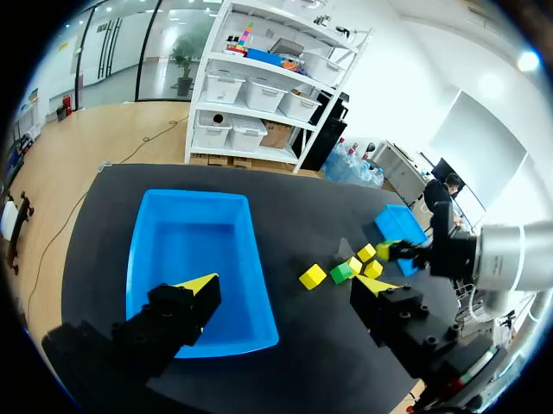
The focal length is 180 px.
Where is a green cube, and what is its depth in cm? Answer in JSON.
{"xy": [340, 273], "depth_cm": 32.5}
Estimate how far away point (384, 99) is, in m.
1.809
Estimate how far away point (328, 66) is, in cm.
108.7
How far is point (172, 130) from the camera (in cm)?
154.8
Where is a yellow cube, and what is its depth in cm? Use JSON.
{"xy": [314, 276], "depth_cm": 29.2}
